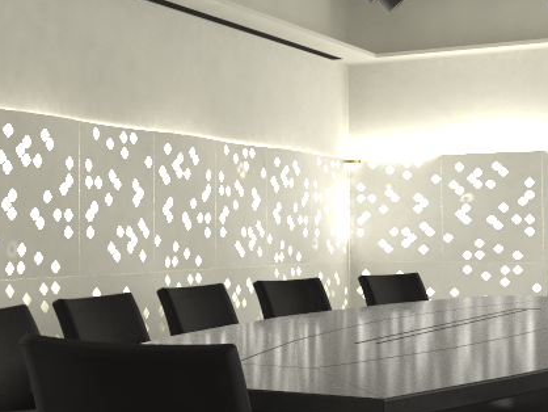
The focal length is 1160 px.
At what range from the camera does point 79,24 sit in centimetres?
493

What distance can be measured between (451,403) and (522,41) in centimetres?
514

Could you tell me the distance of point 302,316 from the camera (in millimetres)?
3861

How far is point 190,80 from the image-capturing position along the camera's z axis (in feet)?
19.0

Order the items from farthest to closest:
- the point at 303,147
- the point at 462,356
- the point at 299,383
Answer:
1. the point at 303,147
2. the point at 462,356
3. the point at 299,383

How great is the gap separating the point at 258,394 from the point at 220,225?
3.91 metres

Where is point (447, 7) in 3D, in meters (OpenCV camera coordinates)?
(1.06, -1.23, 7.39)

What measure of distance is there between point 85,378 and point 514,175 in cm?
543

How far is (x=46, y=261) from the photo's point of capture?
462 cm

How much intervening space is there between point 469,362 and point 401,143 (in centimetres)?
507

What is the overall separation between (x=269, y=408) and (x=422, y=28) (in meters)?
5.70

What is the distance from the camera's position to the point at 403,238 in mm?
7322

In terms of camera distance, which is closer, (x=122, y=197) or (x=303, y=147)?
(x=122, y=197)

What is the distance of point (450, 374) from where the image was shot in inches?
89.9

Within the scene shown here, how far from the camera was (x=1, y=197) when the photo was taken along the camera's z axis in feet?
14.3

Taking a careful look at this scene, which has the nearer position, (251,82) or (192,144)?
(192,144)

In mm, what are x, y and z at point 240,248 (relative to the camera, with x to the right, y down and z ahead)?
(-177, 223, 6087)

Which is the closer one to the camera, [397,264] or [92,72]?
[92,72]

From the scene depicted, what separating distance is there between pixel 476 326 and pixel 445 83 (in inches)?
160

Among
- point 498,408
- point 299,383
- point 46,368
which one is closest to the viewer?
point 46,368

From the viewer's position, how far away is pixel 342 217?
738 centimetres

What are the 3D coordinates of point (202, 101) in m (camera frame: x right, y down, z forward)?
(-0.36, -0.53, 5.90)

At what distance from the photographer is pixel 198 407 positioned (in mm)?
1848
